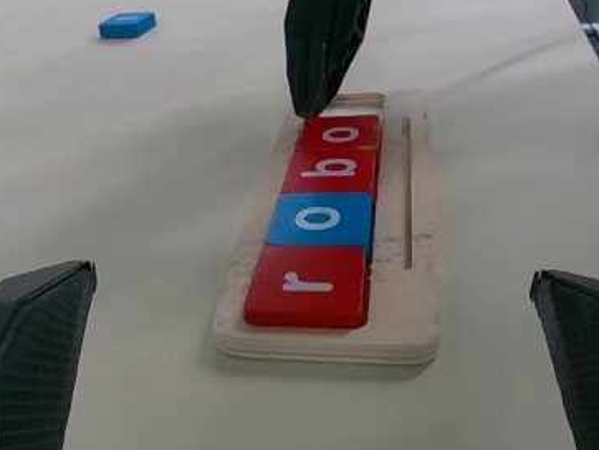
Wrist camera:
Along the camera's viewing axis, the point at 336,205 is 21.8 centimetres out.
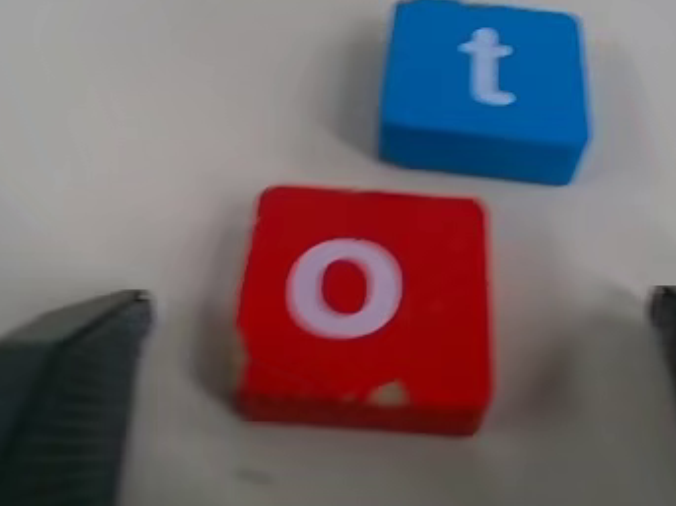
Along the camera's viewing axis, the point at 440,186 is 12.4 centimetres out.
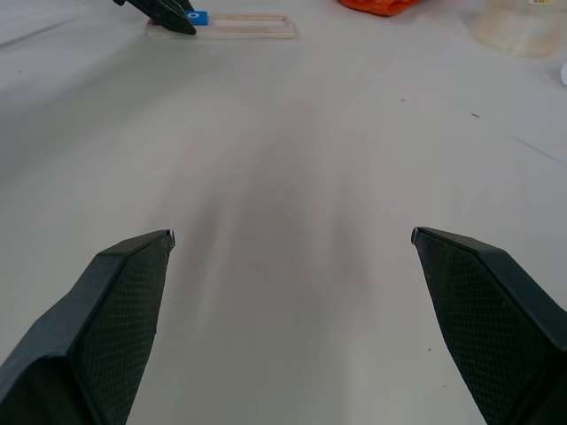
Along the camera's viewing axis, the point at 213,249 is 20.2 centimetres out.
